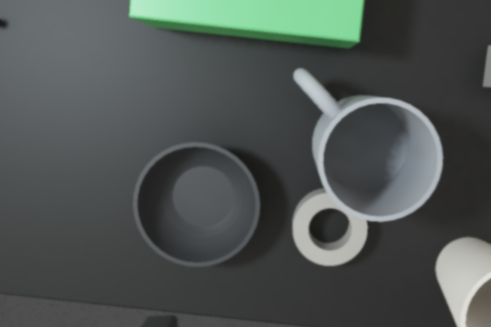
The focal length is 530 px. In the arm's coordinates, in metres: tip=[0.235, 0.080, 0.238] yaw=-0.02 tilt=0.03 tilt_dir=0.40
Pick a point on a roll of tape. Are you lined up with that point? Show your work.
Roll of tape: pixel (321, 249)
Where the gripper would land: (312, 165)
Offset right in the picture ≈ 0.003 m
Offset up in the picture ≈ -0.059 m
Picture right, in the arm's axes = (cos(yaw), sin(yaw)) = (cos(-0.02), sin(-0.02)) = (1.000, -0.020)
Picture up, in the arm's axes = (-sin(yaw), cos(yaw)) = (0.020, 1.000)
Move = offset right × picture right + offset up × picture up = 0.003 × (1.000, -0.020) + (-0.059) × (0.020, 1.000) = (0.002, -0.059) m
Target = tip + move = (0.235, 0.080) + (0.002, -0.059) = (0.237, 0.021) m
Length of the move = √(0.002² + (-0.059)²) = 0.059 m
Lined up (within 0.02 m)? 0.059 ≥ 0.02, so no
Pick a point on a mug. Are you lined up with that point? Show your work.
Mug: pixel (373, 153)
Where the gripper would land: (312, 165)
Offset right in the picture ≈ 0.046 m
Offset up in the picture ≈ 0.008 m
Picture right, in the arm's axes = (cos(yaw), sin(yaw)) = (cos(-0.02), sin(-0.02)) = (1.000, -0.020)
Picture up, in the arm's axes = (-sin(yaw), cos(yaw)) = (0.020, 1.000)
Move = offset right × picture right + offset up × picture up = 0.046 × (1.000, -0.020) + 0.008 × (0.020, 1.000) = (0.046, 0.007) m
Target = tip + move = (0.235, 0.080) + (0.046, 0.007) = (0.281, 0.087) m
Length of the move = √(0.046² + 0.007²) = 0.047 m
Lined up (within 0.02 m)? 0.047 ≥ 0.02, so no
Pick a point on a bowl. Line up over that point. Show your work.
Bowl: pixel (196, 204)
Where the gripper would land: (312, 165)
Offset right in the picture ≈ -0.089 m
Offset up in the picture ≈ -0.025 m
Picture right, in the arm's axes = (cos(yaw), sin(yaw)) = (cos(-0.02), sin(-0.02)) = (1.000, -0.020)
Picture up, in the arm's axes = (-sin(yaw), cos(yaw)) = (0.020, 1.000)
Move = offset right × picture right + offset up × picture up = -0.089 × (1.000, -0.020) + (-0.025) × (0.020, 1.000) = (-0.089, -0.023) m
Target = tip + move = (0.235, 0.080) + (-0.089, -0.023) = (0.146, 0.057) m
Length of the move = √((-0.089)² + (-0.023)²) = 0.092 m
Already lined up (within 0.02 m)? 0.092 ≥ 0.02, so no
